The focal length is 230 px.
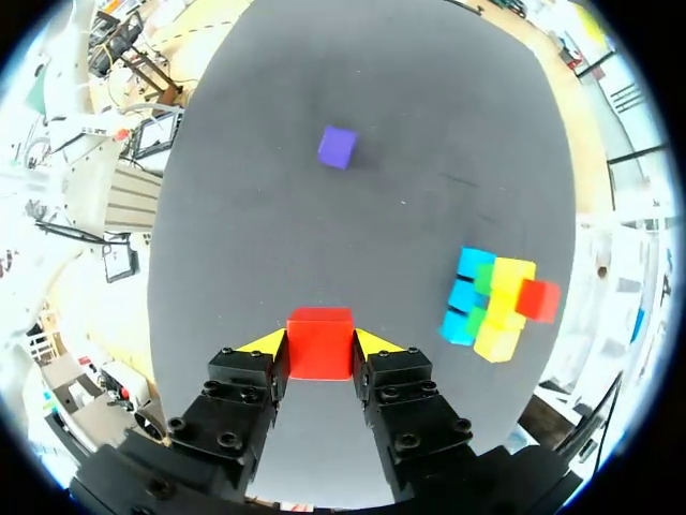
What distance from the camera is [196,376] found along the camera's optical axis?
23.3 cm

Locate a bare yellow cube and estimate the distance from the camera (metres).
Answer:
(498, 341), 0.140 metres

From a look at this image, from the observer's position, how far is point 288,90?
0.725 feet

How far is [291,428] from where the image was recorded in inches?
9.17

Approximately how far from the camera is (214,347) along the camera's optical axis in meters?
0.23

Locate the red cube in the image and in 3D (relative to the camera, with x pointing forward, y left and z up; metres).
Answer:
(319, 350), at (0.095, 0.004, -0.045)

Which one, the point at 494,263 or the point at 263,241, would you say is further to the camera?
the point at 263,241

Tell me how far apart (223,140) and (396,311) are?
27.5 centimetres

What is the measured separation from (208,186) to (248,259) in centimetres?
9.8

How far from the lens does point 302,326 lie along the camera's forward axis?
0.312 feet

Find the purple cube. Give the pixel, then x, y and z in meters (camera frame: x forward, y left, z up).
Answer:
(337, 146), at (0.192, -0.008, 0.095)

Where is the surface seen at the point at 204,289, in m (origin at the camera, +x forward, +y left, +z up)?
(0.229, 0.142, -0.045)

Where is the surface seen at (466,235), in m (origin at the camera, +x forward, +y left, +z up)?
(0.222, -0.156, 0.016)

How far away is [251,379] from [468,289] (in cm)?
21.9

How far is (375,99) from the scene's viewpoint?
0.22 m

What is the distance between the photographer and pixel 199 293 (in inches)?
9.03

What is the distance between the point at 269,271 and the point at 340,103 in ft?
0.67

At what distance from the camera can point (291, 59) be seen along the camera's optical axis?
220mm

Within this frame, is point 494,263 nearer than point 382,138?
Yes
